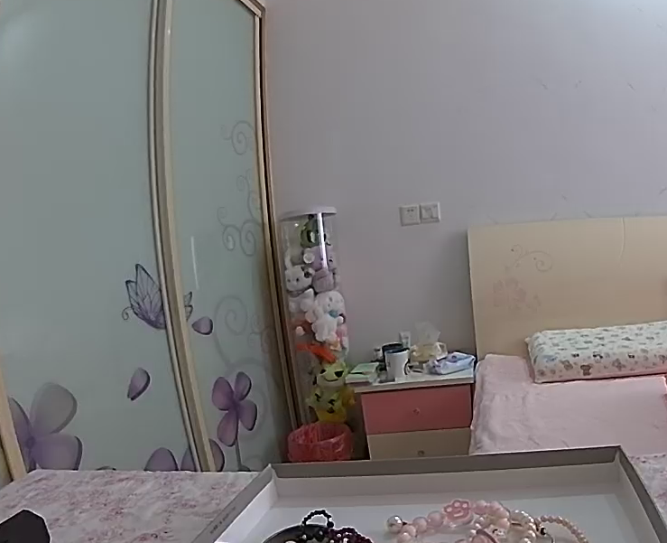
distance from camera to the surface at [410, 60]?
A) 9.93 meters
B) 6.19 meters
C) 3.86 meters
D) 2.40 meters
D

Is the surface at [245, 152] or the surface at [216, 294] the nearer one?
A) the surface at [216, 294]
B) the surface at [245, 152]
A

What distance is the surface at [634, 505] from the camera at?
A) 1.90 meters
B) 0.60 meters
C) 0.34 meters
D) 1.07 meters
C

Looking at this photo, what's the depth of the surface at [226, 271]?
A) 19.99 meters
B) 4.51 meters
C) 9.49 meters
D) 2.14 meters
D

The surface at [654, 97] is how far from the camera?
A) 2.10 meters
B) 4.16 meters
A

What distance is the surface at [440, 55] from the camera at?
A) 1.18 meters
B) 1.67 meters
C) 3.34 meters
D) 2.36 meters
D

Distance between the surface at [226, 271] and the surface at [410, 60] please
A) 1.22 meters
B) 0.83 meters
C) 0.56 meters
A

